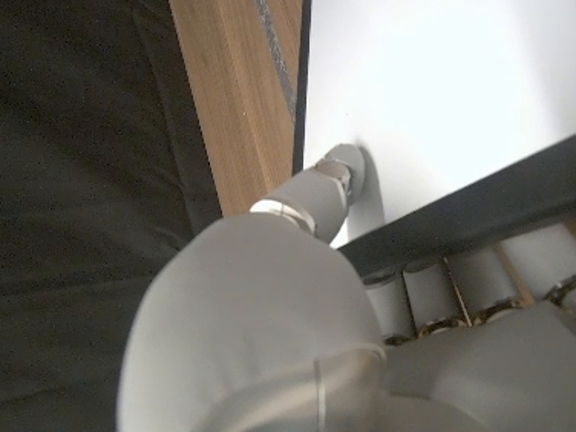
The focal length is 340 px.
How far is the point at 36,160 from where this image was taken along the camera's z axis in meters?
0.50

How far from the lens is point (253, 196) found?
0.46 meters

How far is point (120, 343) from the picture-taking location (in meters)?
0.46

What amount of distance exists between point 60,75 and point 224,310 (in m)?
0.59

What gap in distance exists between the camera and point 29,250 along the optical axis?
46.4 cm

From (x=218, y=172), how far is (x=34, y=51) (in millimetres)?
260

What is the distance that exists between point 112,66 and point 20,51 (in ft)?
0.32

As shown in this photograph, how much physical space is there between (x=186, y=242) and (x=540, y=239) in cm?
50.3

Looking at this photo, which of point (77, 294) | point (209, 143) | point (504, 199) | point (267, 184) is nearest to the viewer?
point (504, 199)

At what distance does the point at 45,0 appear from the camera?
57.5 cm

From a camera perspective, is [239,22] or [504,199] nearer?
[504,199]

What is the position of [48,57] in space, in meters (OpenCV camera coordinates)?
(-0.308, -0.190, 0.550)

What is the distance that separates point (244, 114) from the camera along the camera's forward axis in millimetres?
450

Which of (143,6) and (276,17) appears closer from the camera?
(276,17)

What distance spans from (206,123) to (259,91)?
192mm

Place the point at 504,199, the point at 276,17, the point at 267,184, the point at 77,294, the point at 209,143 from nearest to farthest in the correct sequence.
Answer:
the point at 504,199 < the point at 276,17 < the point at 267,184 < the point at 77,294 < the point at 209,143

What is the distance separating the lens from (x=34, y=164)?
0.50 metres

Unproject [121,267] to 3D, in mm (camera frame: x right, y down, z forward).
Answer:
(-207, 64, 493)

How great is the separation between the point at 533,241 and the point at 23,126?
0.58m

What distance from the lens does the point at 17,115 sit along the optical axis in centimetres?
51.1

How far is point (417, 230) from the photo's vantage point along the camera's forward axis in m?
0.10

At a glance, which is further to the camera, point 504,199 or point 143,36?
point 143,36

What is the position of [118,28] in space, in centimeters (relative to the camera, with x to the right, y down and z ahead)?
(-24.4, -25.7, 60.5)
